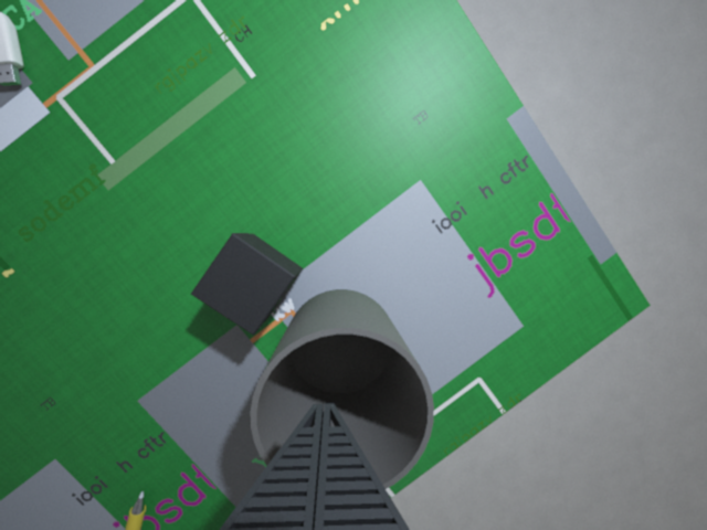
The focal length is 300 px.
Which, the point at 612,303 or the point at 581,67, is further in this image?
the point at 581,67

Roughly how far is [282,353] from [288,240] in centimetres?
11.4

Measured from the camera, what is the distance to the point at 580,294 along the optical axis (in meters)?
0.25

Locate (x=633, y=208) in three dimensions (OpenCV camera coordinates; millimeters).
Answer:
(897, -182, 945)

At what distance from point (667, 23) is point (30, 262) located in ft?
5.09

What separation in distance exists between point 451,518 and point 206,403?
1.18m

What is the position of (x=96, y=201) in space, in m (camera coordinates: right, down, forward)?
(-0.194, -0.048, 0.222)

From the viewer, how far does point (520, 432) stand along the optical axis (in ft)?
3.29

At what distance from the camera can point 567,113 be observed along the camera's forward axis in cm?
90.3

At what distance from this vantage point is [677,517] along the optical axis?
3.509 feet

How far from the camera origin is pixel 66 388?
0.772 ft

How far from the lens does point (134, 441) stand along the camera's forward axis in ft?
0.80

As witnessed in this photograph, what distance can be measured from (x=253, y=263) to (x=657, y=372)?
4.669 feet

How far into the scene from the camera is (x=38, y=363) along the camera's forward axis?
23.2cm

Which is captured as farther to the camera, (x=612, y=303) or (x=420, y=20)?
(x=612, y=303)

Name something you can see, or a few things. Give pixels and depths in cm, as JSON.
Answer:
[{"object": "plug", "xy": [9, 53], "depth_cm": 20.1}, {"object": "mug", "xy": [347, 382], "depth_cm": 24.3}, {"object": "cube", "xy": [246, 281], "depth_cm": 18.7}]

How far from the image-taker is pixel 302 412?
0.657 ft
